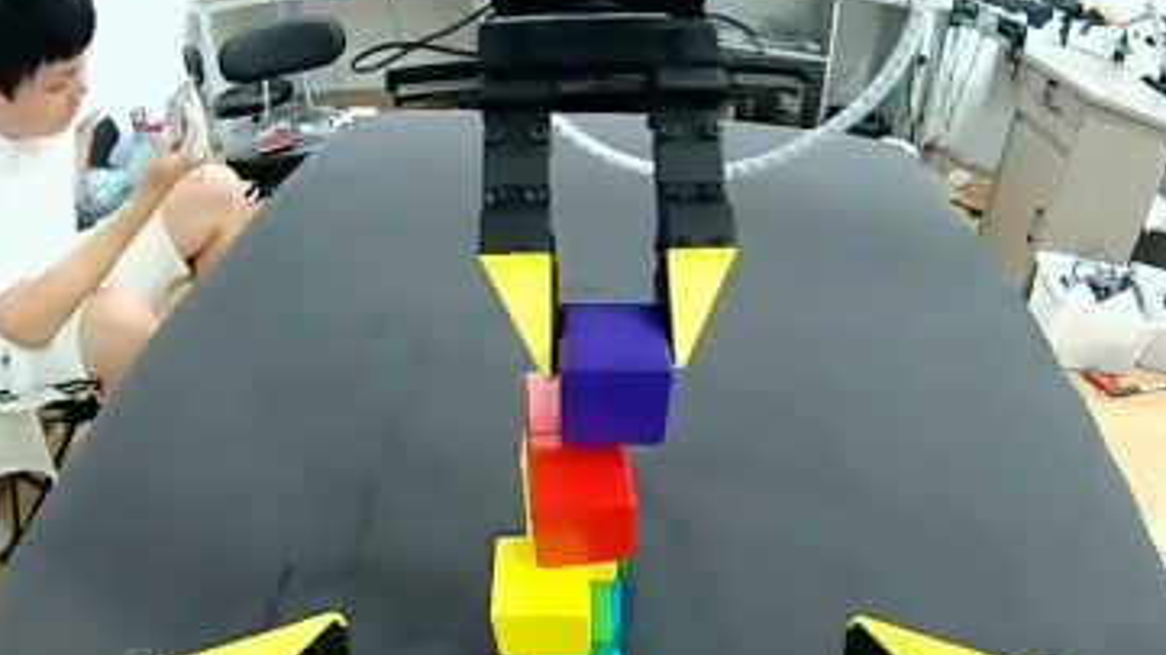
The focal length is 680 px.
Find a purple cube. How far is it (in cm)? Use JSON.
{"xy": [615, 346], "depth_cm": 19.2}
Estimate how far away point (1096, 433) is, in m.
0.384
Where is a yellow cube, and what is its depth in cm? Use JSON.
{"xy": [537, 604], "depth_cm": 20.2}
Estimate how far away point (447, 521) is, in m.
0.331
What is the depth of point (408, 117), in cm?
75.3
